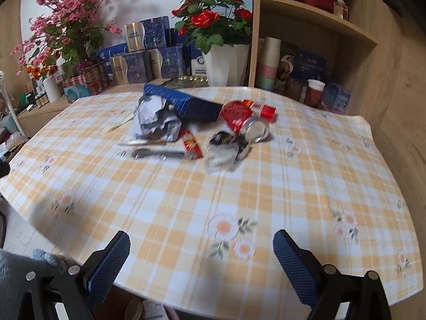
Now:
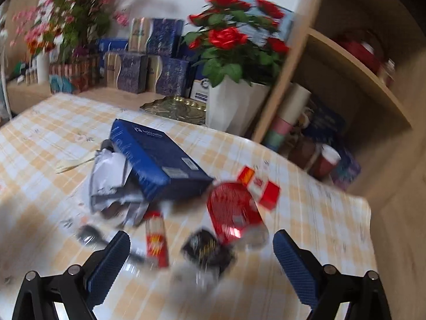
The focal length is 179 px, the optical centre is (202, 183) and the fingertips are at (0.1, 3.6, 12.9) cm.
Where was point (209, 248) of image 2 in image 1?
[229, 137]
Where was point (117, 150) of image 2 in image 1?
[154, 95]
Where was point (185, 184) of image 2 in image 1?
[204, 103]
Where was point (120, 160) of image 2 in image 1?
[157, 98]
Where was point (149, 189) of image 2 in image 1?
[180, 106]
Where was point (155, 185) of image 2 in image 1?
[184, 101]
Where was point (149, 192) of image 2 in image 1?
[180, 109]
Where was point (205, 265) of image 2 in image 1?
[228, 146]
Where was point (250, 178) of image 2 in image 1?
[250, 104]
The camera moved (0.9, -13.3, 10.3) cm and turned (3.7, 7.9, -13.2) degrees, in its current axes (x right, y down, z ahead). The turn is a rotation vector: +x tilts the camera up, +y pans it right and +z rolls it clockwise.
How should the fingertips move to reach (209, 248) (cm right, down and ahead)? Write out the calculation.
In image 1: (229, 137)
Lens distortion: small
With the camera's turn undone = (229, 137) rotated by (-3.7, -7.9, 13.2) degrees = (212, 154)
Disparity in y = 154 − 248 = -94 px
Pixels from centre = 154 − 183 = -29 px
Depth = (focal length × move down − pixels from centre × move ahead) / disparity = (179 × (-13.3) − (-29) × 10.3) / (-94) = (-2380.7 − (-298.7)) / (-94) = -2082 / (-94) = 22.1 cm
Right of the camera ≈ 0.9 cm
Down from the camera ≈ 8.4 cm
Offset = (right, down, depth) − fingertips = (0.9, 8.4, 22.1) − (0.1, 3.6, 12.9) = (0.8, 4.8, 9.2) cm
Between the fingers? no
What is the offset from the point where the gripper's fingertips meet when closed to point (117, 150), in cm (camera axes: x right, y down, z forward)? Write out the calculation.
In image 1: (154, 95)
Lens distortion: too large to triangulate
Depth by eye ≈ 21.0 cm
Right of the camera ≈ -10.9 cm
Down from the camera ≈ -4.2 cm
Offset = (right, down, depth) − fingertips = (-10.9, -4.2, 21.0) − (0.1, 3.6, 12.9) = (-11.0, -7.8, 8.1) cm
Between the fingers? no
